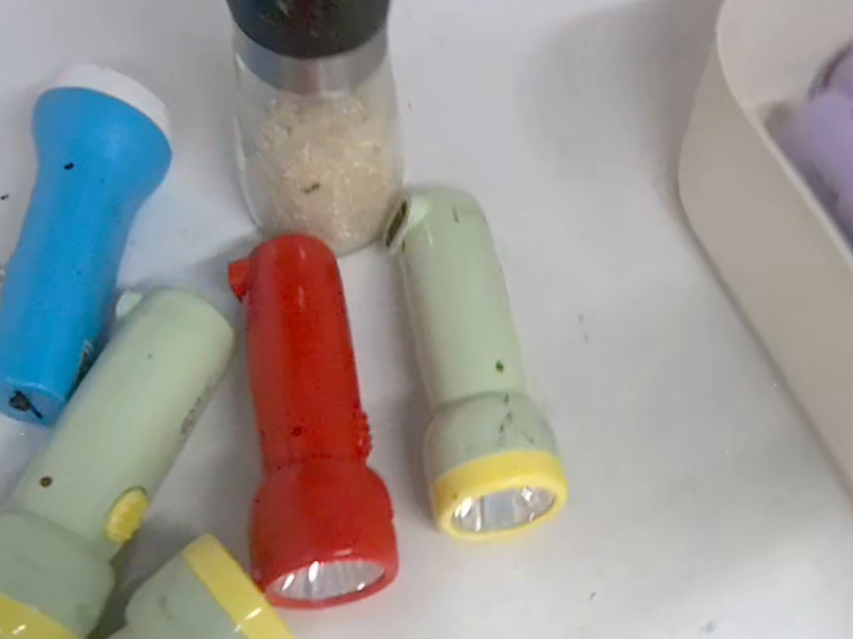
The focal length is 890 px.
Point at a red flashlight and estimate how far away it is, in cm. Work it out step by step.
Location: (322, 534)
Edge pixels: (288, 237), (329, 604)
Apparent size = sqrt((329 - 288)^2 + (604 - 237)^2) = 369 px
True size ≈ 12.1 cm
Depth = focal length * true size / apparent size = 890 * 12.1 / 369 = 29.2 cm
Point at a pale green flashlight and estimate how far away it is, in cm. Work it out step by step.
Location: (490, 461)
Edge pixels: (417, 188), (509, 534)
Apparent size = sqrt((509 - 417)^2 + (534 - 188)^2) = 358 px
True size ≈ 12.3 cm
Depth = focal length * true size / apparent size = 890 * 12.3 / 358 = 30.6 cm
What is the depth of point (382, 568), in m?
0.28
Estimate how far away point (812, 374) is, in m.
0.33
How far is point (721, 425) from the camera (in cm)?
34.7
